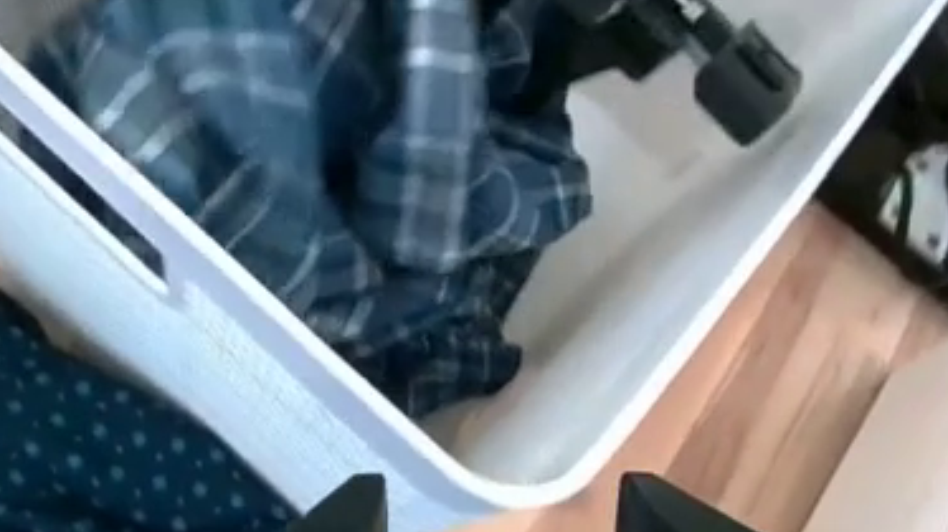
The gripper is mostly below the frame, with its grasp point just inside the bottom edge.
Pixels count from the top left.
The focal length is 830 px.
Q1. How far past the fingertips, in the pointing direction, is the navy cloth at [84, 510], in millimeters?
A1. about 164 mm

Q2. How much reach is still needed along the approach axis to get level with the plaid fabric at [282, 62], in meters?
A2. about 0.168 m

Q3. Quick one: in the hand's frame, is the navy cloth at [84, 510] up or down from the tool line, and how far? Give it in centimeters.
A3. down 9.5 cm

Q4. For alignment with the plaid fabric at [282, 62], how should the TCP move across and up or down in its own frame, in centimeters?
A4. left 5.2 cm, up 5.6 cm

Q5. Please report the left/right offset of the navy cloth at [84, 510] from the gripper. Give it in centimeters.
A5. left 13.2 cm

